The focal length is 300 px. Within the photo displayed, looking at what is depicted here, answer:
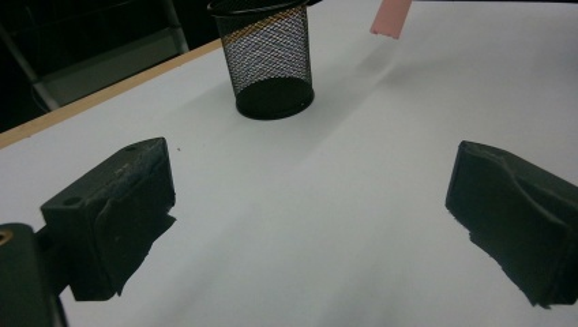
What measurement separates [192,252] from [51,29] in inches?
66.13

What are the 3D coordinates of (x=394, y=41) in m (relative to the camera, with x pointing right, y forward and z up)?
(0.147, 0.412, 0.171)

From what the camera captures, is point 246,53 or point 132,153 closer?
point 132,153

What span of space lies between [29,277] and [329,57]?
0.39m

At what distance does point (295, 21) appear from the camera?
24.0 centimetres

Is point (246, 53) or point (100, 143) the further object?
point (100, 143)

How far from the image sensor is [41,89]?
4.277 feet

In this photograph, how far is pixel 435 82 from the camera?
0.31m

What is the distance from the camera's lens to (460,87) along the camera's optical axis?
0.29m

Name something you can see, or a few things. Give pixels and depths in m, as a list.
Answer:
- cup [267,60]: 0.255 m

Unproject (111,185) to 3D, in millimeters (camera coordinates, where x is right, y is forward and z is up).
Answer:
(-38, 63, -5)

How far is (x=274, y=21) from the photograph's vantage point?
9.19 inches

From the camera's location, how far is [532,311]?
0.13 m

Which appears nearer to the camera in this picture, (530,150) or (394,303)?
(394,303)

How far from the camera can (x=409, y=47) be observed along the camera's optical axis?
1.286 feet

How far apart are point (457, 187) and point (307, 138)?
0.18 m

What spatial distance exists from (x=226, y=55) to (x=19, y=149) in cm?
24.0

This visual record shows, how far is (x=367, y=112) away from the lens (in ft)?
0.91
